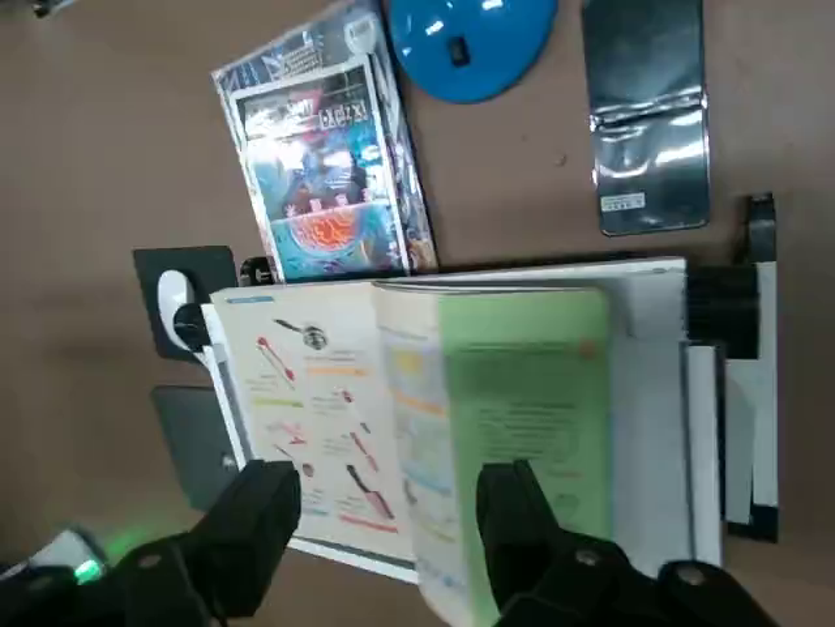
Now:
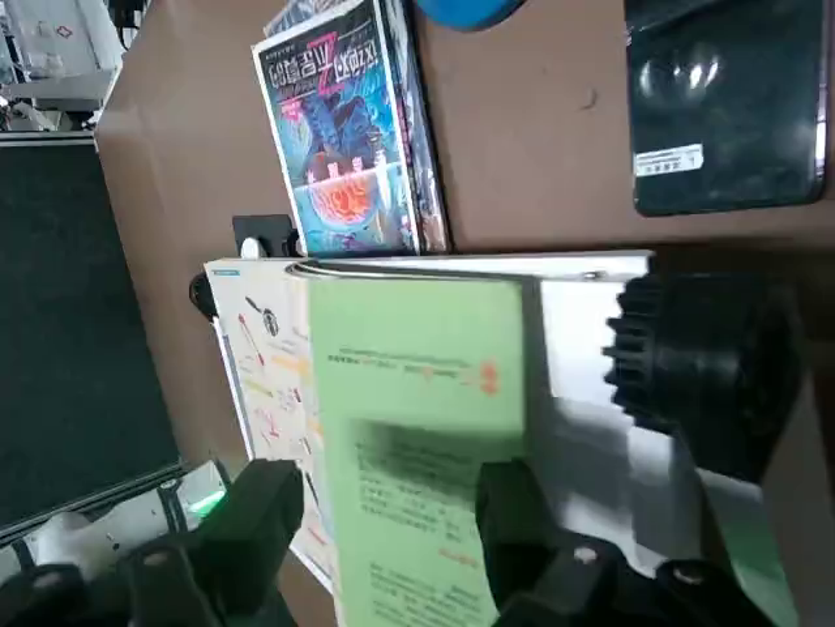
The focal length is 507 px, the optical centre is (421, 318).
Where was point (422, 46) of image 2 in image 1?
[408, 110]
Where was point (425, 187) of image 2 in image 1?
[414, 218]
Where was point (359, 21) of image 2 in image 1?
[347, 83]
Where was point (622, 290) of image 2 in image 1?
[685, 277]
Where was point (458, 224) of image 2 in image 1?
[443, 247]
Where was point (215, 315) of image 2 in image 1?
[208, 344]
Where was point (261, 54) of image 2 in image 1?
[239, 100]
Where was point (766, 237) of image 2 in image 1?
[681, 246]
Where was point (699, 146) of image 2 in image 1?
[643, 194]
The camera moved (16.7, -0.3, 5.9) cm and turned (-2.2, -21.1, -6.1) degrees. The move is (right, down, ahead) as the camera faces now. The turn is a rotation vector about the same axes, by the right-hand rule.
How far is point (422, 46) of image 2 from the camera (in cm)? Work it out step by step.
Match in image 1: (408, 110)
Lens distortion: small
Corrected for the turn = (408, 110) rotated by (2.2, 21.1, 6.1) degrees = (629, 81)
Shift in x = 629 − 422 = 207 px
Pixels from centre = 629 − 421 = 208 px
Depth = (focal length × move right − pixels from centre × move ahead) ÷ shift = (507 × 16.7 − 208 × 5.9) ÷ 207 = (8466.9 − 1227.2) ÷ 207 = 7239.7 ÷ 207 = 35.0 cm
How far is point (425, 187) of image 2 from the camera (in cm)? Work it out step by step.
Match in image 1: (414, 218)
Lens distortion: small
Corrected for the turn = (414, 218) rotated by (2.2, 21.1, 6.1) degrees = (622, 200)
Shift in x = 622 − 425 = 197 px
Pixels from centre = 622 − 421 = 201 px
Depth = (focal length × move right − pixels from centre × move ahead) ÷ shift = (507 × 16.7 − 201 × 5.9) ÷ 197 = (8466.9 − 1185.9) ÷ 197 = 7281 ÷ 197 = 37.0 cm
